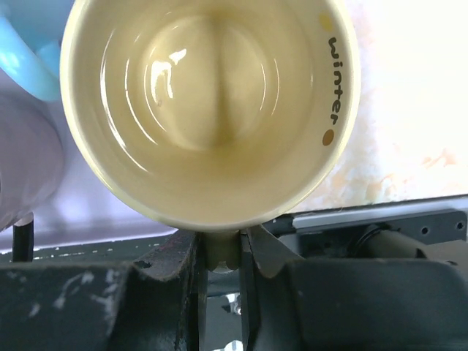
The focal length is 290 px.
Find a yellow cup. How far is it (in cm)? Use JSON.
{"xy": [212, 109], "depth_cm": 14.6}
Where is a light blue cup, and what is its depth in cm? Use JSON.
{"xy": [30, 50], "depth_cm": 11.6}
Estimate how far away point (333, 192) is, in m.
0.25
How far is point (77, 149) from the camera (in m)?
0.21
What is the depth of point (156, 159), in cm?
12.9
